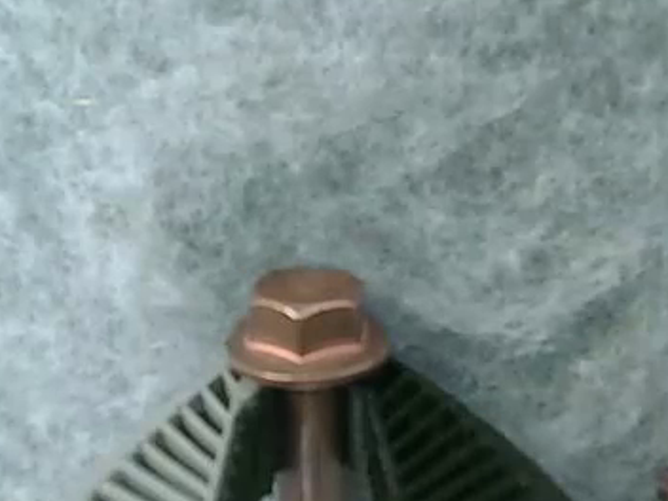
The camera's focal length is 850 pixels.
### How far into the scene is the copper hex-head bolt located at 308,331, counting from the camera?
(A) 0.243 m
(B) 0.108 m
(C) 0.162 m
B

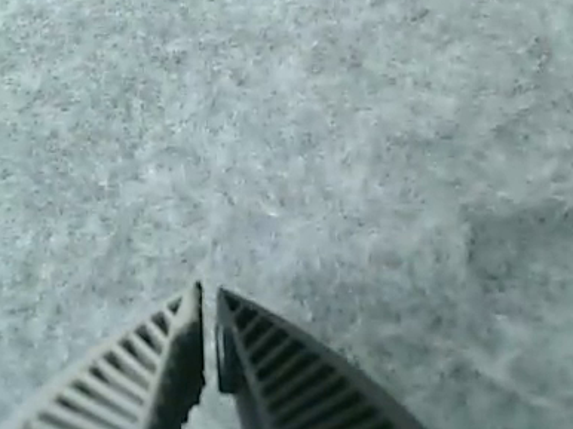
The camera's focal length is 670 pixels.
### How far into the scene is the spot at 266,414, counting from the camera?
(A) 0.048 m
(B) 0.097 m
B

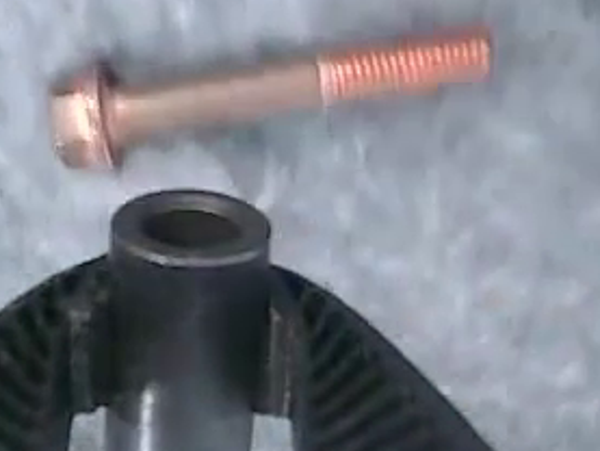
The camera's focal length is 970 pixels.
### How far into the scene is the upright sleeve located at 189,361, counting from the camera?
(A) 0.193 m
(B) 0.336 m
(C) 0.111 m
C

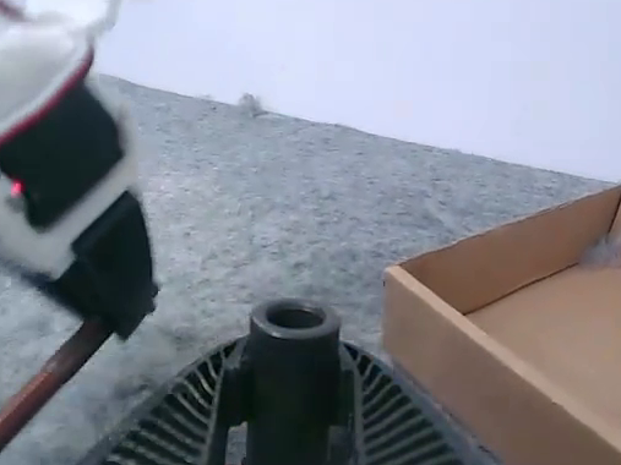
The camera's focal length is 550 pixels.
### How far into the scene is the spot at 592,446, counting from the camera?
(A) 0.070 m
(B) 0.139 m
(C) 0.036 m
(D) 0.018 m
B

